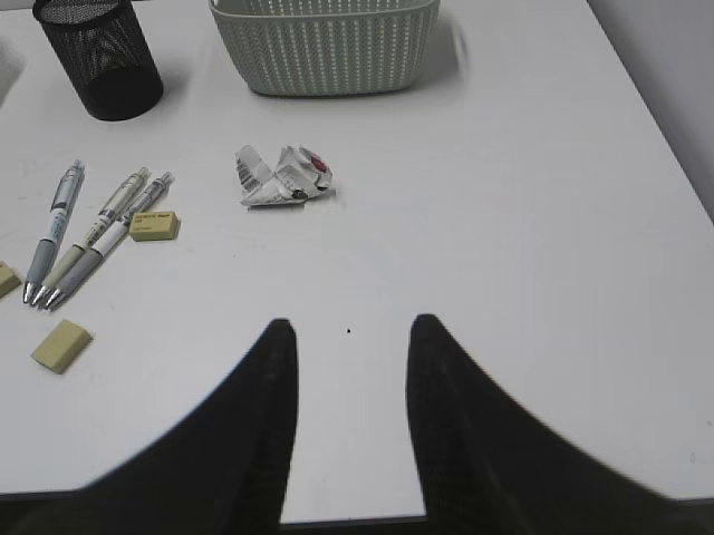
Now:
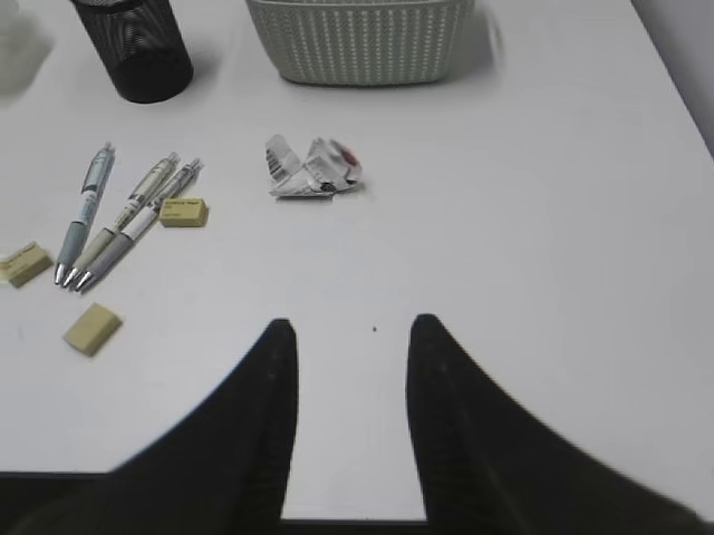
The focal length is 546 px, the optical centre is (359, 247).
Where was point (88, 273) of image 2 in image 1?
[57, 290]
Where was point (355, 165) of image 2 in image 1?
[325, 171]
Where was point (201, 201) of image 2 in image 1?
[172, 213]
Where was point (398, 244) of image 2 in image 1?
[371, 248]
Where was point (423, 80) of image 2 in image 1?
[390, 89]
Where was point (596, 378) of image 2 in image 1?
[571, 370]
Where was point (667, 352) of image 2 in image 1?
[640, 342]
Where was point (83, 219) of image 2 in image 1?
[52, 236]
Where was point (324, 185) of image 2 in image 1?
[295, 193]
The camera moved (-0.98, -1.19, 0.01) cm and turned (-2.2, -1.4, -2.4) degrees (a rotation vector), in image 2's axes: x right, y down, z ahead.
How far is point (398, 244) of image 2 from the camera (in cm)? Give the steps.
In image 1: (371, 248)
Lens distortion: small
Without the rotation = (371, 248) rotated by (2.2, 1.4, 2.4) degrees = (385, 228)
Parallax in y = 228 - 244 = -16 px
Pixels from centre = 228 - 247 = -19 px
Depth = (focal length * move down - pixels from centre * move ahead) / parallax = (546 * (-1.19) - (-19) * 0.01) / (-16) = (-649.74 - (-0.19)) / (-16) = -649.55 / (-16) = 40.6 cm
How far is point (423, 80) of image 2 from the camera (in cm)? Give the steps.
In image 1: (390, 89)
Lens distortion: small
Without the rotation = (390, 89) rotated by (2.2, 1.4, 2.4) degrees = (411, 67)
Parallax in y = 67 - 80 = -13 px
Pixels from centre = 67 - 247 = -180 px
Depth = (focal length * move down - pixels from centre * move ahead) / parallax = (546 * (-1.19) - (-180) * 0.01) / (-13) = (-649.74 - (-1.8)) / (-13) = -647.94 / (-13) = 49.8 cm
